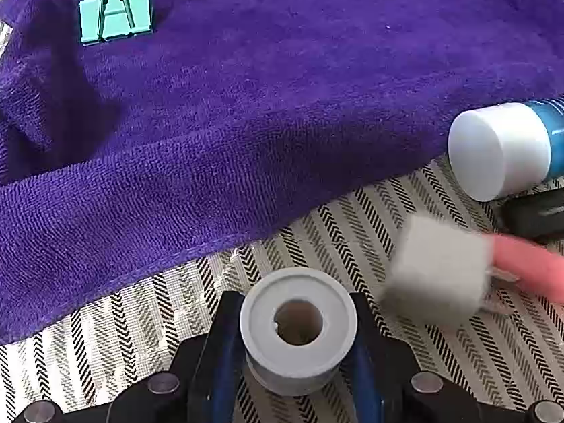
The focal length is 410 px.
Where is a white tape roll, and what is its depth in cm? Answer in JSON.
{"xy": [297, 320], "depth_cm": 10.5}
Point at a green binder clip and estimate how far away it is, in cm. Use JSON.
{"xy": [117, 16], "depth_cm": 20.0}
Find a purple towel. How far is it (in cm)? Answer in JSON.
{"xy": [300, 71], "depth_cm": 19.0}
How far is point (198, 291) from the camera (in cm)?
13.0
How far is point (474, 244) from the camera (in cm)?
11.5
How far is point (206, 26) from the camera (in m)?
0.213
